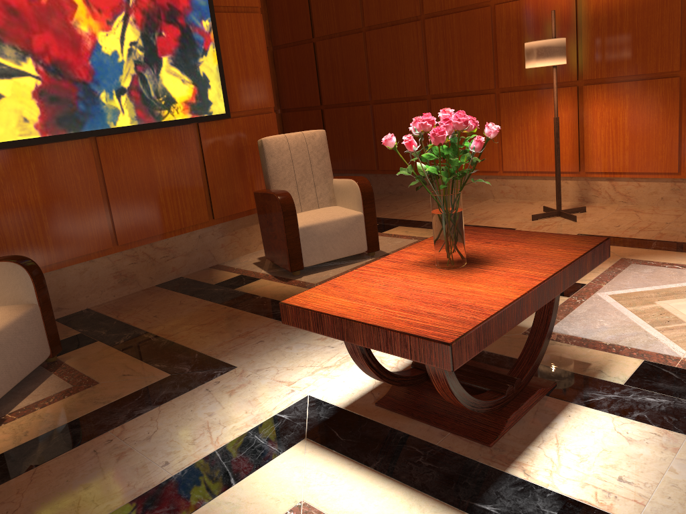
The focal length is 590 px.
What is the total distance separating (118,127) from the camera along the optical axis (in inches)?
157

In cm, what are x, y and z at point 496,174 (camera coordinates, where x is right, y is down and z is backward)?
(154, -59, -593)

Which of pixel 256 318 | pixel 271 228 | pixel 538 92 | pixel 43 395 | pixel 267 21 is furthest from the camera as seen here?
pixel 267 21

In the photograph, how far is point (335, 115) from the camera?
23.7 ft

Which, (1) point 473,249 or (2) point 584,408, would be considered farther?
(1) point 473,249

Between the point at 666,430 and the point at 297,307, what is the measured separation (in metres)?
1.32

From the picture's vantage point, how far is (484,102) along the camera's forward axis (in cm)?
581

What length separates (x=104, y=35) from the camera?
152 inches

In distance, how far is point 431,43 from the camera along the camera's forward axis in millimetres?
6049

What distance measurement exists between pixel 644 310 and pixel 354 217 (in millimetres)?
2033

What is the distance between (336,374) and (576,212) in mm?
3211

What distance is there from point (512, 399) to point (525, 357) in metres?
0.22

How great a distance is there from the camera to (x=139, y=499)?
197 cm

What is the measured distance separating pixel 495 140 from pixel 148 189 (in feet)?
11.0

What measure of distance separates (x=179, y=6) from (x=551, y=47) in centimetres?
273

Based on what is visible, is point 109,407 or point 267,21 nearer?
point 109,407

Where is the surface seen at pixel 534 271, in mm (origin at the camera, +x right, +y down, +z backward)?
(684, 136, -2115)

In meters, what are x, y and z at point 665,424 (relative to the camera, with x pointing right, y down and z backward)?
(1.11, 0.66, -2.04)

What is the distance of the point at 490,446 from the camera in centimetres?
202

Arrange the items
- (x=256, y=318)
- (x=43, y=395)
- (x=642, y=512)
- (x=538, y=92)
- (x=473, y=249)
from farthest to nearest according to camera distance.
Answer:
1. (x=538, y=92)
2. (x=256, y=318)
3. (x=43, y=395)
4. (x=473, y=249)
5. (x=642, y=512)

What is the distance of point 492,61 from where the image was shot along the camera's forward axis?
5647 millimetres

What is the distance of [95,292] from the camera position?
13.3ft
